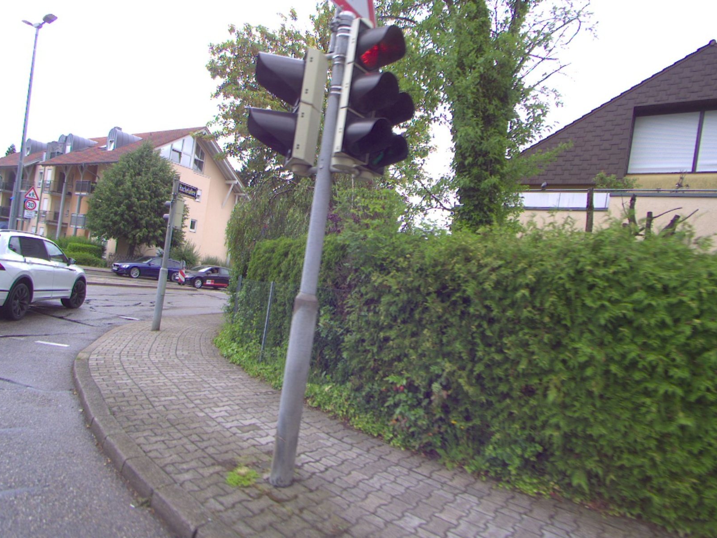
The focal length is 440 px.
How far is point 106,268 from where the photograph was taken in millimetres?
28325

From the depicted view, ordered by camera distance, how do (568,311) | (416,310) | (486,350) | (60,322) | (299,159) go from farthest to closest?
(60,322)
(416,310)
(486,350)
(568,311)
(299,159)

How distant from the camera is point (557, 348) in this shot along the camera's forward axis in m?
3.47

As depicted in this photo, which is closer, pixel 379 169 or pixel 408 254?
pixel 379 169

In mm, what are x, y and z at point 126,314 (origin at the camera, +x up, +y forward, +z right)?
(-1173, 11660, -6293)

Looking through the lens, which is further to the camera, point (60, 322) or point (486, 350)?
point (60, 322)

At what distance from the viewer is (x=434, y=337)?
392 cm

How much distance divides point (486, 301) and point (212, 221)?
42330 millimetres

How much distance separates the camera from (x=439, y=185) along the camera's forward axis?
6166 mm

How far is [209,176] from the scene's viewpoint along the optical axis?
41251 millimetres

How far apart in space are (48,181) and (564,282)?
5071 centimetres

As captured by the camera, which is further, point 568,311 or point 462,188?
point 462,188

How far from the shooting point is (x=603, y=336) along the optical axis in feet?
10.8

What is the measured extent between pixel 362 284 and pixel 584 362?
8.60 ft

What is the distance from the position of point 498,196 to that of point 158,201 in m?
30.7

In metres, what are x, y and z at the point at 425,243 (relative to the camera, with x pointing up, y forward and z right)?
(0.25, 4.48, 0.67)

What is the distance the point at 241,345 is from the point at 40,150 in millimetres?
55347

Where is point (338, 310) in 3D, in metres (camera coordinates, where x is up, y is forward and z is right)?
(-0.52, 5.76, -0.26)

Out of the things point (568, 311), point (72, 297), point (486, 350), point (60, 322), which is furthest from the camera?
point (72, 297)

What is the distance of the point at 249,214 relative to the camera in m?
11.0

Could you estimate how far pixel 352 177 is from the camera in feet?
9.67

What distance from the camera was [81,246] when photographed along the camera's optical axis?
29.3 meters

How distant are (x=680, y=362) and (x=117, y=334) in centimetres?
849
